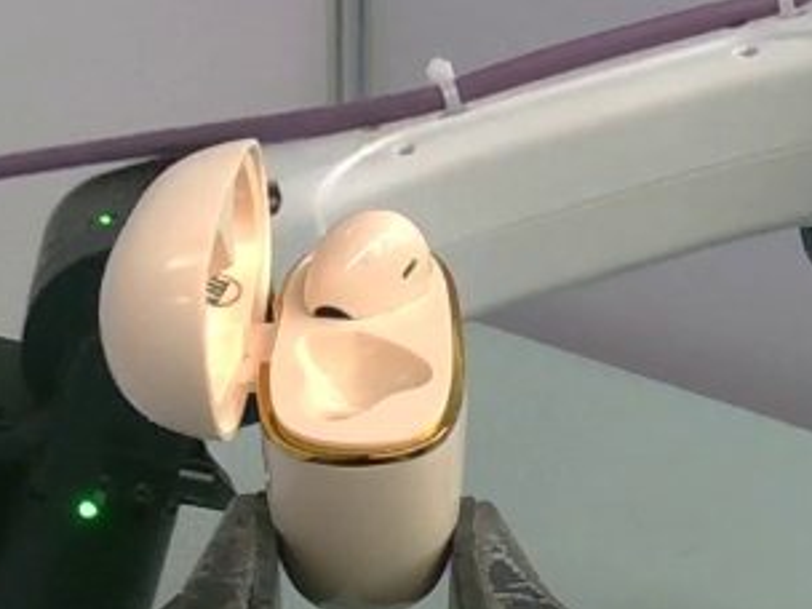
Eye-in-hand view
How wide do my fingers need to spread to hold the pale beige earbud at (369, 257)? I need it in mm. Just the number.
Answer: 15
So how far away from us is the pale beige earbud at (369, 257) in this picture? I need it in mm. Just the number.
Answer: 135
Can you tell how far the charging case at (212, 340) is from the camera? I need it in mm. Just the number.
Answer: 117
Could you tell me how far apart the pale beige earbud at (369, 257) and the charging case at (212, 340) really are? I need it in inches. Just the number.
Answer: 1.0
